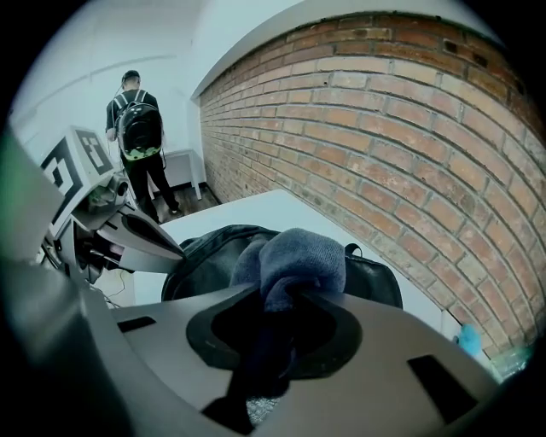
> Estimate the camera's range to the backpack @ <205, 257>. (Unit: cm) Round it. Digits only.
19
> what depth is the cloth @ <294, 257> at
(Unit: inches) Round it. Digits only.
4
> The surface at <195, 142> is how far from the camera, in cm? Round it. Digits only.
161
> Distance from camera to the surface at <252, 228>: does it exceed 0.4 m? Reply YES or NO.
NO
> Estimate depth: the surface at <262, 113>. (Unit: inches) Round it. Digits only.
21
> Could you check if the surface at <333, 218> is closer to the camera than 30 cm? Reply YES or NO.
NO
